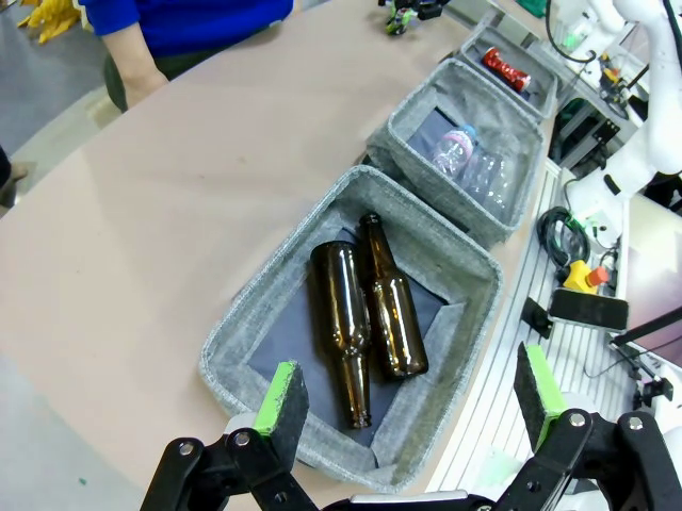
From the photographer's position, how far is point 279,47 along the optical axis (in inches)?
24.29

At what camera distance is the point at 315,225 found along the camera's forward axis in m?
0.43

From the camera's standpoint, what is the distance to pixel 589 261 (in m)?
0.83

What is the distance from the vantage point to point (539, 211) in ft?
2.83

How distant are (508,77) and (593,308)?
54.9 cm

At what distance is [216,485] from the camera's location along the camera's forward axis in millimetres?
91

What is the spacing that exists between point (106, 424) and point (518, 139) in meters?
0.73

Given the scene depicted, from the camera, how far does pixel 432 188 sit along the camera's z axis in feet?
1.56

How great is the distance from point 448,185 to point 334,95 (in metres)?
0.27

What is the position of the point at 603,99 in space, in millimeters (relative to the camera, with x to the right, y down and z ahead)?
(1257, -775, 1435)

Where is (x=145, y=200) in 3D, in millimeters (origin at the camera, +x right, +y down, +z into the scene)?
(-235, -73, 421)

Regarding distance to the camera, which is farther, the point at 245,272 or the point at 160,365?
the point at 245,272

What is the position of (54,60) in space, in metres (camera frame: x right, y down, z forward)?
(-1.533, -1.078, 1.455)

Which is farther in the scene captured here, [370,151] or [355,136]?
[355,136]

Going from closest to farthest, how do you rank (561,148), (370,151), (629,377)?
1. (370,151)
2. (629,377)
3. (561,148)

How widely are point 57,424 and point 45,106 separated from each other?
1.78 meters

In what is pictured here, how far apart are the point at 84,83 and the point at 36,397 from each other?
5.948 feet

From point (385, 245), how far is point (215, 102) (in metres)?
0.33

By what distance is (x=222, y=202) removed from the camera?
453 mm

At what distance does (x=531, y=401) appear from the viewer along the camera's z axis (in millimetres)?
107

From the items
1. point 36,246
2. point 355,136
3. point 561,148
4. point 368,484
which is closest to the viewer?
point 368,484

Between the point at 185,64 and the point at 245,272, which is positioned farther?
the point at 185,64

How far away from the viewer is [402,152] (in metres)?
0.46
